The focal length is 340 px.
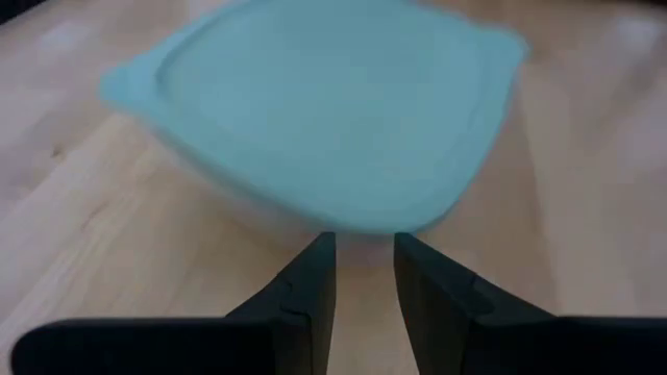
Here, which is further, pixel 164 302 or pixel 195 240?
pixel 195 240

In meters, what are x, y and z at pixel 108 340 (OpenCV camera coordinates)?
(-0.024, 0.016, 0.035)

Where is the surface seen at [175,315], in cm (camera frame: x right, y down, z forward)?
(-7.6, 5.9, 16.0)

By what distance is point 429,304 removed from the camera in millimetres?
76

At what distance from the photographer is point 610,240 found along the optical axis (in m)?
0.199

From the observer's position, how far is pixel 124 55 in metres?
0.289

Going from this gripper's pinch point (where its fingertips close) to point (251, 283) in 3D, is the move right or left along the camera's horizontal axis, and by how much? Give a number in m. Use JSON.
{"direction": "left", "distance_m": 0.053}

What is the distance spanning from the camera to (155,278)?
170mm

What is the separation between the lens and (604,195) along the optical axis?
8.67 inches

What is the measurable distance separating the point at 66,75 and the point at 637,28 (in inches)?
22.46

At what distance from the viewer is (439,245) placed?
19.1 cm

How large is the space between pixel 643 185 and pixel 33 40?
1.638 feet

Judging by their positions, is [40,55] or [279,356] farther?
[40,55]

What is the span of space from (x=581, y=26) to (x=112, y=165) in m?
0.474

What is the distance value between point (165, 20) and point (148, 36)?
3.3 centimetres

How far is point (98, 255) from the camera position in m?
0.176

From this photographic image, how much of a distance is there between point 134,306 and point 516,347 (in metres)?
0.170

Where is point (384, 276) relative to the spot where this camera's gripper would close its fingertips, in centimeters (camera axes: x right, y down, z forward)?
(1.5, 2.6, 6.8)

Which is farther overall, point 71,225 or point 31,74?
point 31,74

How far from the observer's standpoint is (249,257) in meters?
0.180

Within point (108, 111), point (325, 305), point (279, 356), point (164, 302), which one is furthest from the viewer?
point (108, 111)

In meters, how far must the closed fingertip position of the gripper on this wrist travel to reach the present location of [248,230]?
0.100

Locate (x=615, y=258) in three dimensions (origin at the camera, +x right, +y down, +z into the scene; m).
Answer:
(0.160, 0.039, 0.191)

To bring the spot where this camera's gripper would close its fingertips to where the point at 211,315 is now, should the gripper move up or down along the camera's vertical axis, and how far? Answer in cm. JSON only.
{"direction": "down", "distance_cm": 4.1}

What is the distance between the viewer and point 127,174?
21.0cm

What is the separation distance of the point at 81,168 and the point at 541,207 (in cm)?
29.1

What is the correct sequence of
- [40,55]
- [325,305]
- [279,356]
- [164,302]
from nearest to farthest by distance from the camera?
[279,356] < [325,305] < [164,302] < [40,55]
